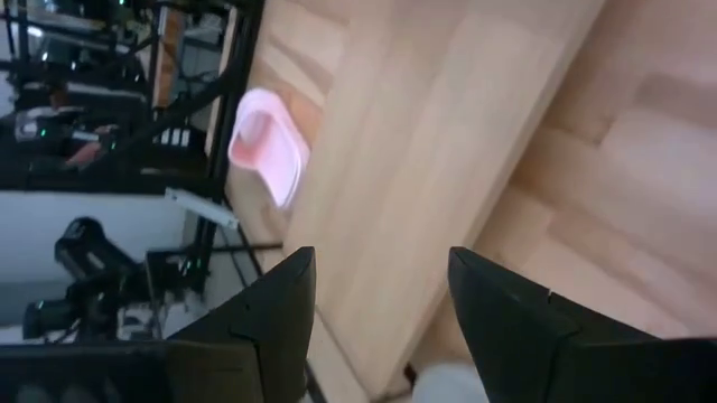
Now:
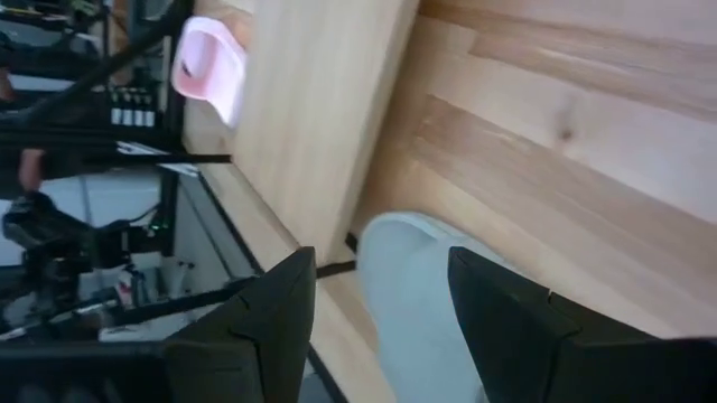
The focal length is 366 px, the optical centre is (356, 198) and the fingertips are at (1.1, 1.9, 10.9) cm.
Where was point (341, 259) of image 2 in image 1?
[395, 389]
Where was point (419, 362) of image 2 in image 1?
out of view
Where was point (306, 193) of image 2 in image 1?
[365, 315]
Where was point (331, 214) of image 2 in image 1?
[396, 342]
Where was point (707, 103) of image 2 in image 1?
out of view
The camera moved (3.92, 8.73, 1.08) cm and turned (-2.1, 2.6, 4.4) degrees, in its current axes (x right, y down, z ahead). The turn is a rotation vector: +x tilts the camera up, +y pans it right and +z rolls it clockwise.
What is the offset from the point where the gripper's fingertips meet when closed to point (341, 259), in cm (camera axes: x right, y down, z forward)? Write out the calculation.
In image 1: (395, 389)
Lens distortion: small
With the camera's turn undone = (395, 389) rotated by (2.1, -2.6, -4.4) degrees = (391, 369)
Shift in y = 369 − 259 = 110 px
Pixels from centre = 369 − 198 = 171 px
Depth = (focal length × move down − pixels from centre × move ahead) / shift = (366 × 8.73 − 171 × 1.08) / 110 = (3195.18 − 184.68) / 110 = 3010.5 / 110 = 27.4 cm
Right of the camera = (x − centre x) × depth / focal length = (341 − 356) × 27.4 / 366 = -1.1 cm
Down from the camera = (y − centre y) × depth / focal length = (259 − 198) × 27.4 / 366 = 4.6 cm
From the fingertips = (right, down, depth) − fingertips = (-1.1, 4.6, 27.4) − (1.1, 1.9, 10.9) = (-2.2, 2.7, 16.5) cm
Is that point where the fingertips would close? no
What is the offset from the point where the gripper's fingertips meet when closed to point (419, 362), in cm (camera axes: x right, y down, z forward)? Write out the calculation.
In image 1: out of view, so can't triangulate
Depth ≈ 19.0 cm
Right of the camera = (x − centre x) × depth / focal length = (419 − 356) × 19.0 / 366 = 3.3 cm
Down from the camera = (y − centre y) × depth / focal length = (362 − 198) × 19.0 / 366 = 8.5 cm
From the fingertips = (right, down, depth) − fingertips = (3.3, 8.5, 19.0) − (1.1, 1.9, 10.9) = (2.2, 6.6, 8.1) cm
Is that point where the fingertips would close? no
